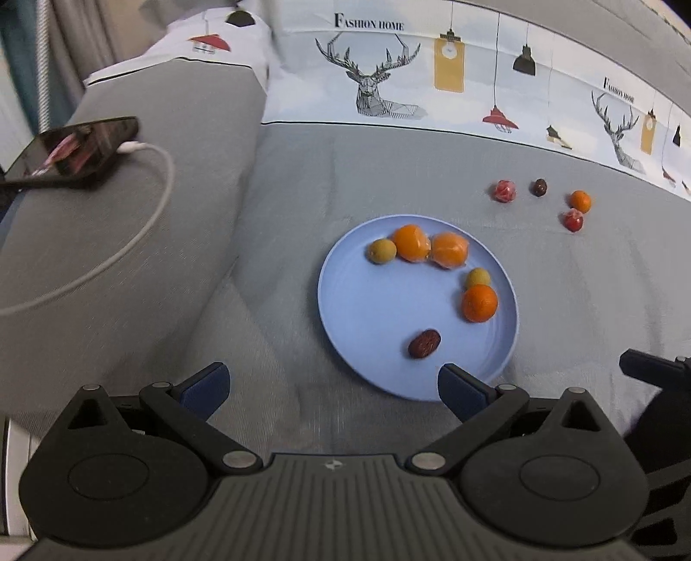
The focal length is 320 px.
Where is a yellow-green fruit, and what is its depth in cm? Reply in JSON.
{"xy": [383, 251], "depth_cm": 32.2}
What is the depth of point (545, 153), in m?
0.465
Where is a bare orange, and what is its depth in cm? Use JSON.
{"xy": [480, 304], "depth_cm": 28.6}
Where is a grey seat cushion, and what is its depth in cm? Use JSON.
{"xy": [303, 180], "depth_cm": 39.9}
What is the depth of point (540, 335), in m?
0.296
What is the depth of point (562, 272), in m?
0.339
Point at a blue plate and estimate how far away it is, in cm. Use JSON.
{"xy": [366, 310], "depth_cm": 30.4}
